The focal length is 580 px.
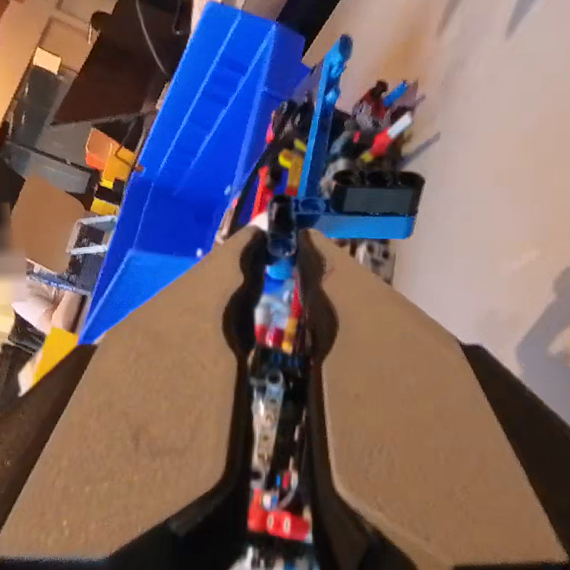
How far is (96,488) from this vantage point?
7.2cm

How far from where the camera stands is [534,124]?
0.680ft

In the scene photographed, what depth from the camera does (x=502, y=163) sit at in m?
0.217

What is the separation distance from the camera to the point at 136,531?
2.63 inches

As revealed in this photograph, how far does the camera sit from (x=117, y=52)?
99.5 centimetres
